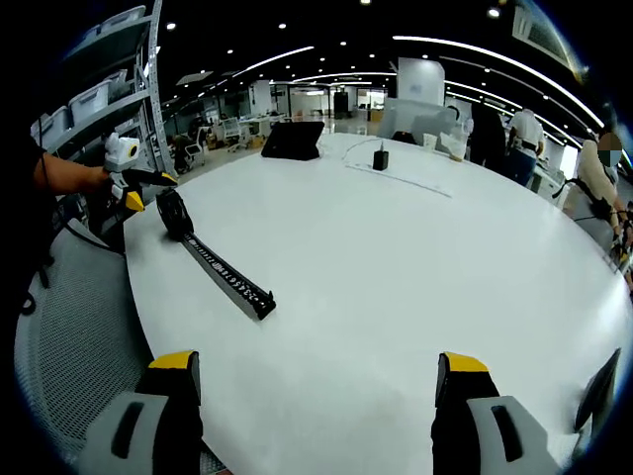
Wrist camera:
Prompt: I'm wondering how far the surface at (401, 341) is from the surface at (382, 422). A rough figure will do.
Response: 8 cm

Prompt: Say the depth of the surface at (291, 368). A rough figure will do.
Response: 16 cm

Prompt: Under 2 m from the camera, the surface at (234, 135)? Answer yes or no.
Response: no

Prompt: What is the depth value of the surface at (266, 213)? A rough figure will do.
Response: 37 cm

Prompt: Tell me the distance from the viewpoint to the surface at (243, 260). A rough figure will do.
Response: 27 cm

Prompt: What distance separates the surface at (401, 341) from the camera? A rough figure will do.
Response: 18 cm

